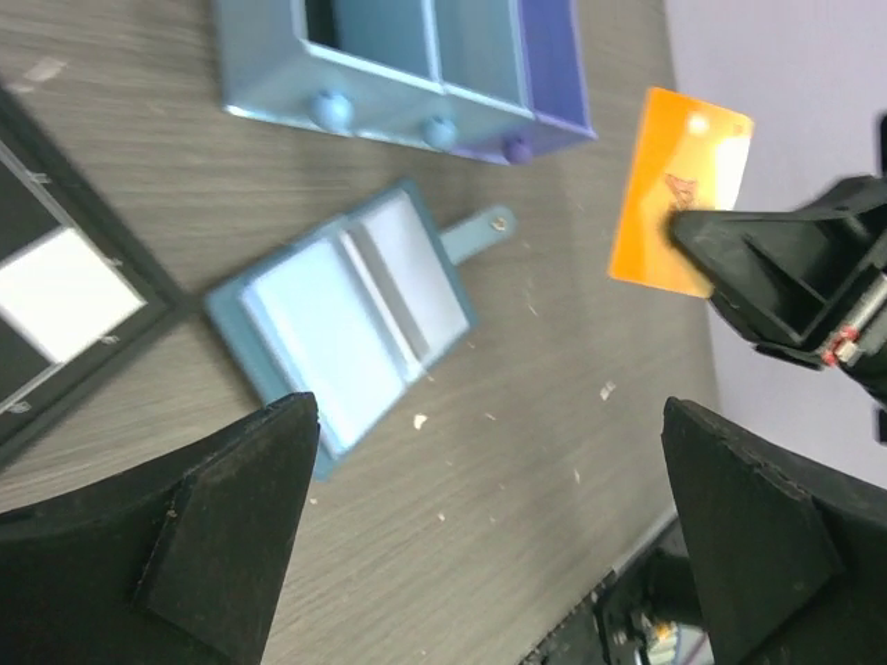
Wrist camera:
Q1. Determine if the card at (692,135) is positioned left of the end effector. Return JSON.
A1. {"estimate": false}

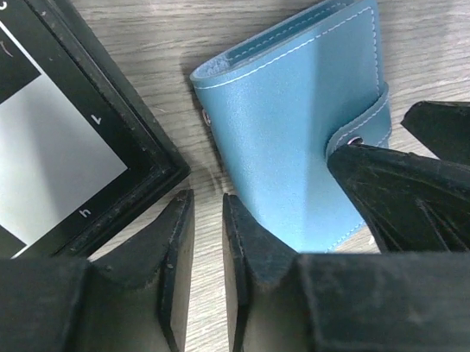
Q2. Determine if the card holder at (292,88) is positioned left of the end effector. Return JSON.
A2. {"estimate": false}

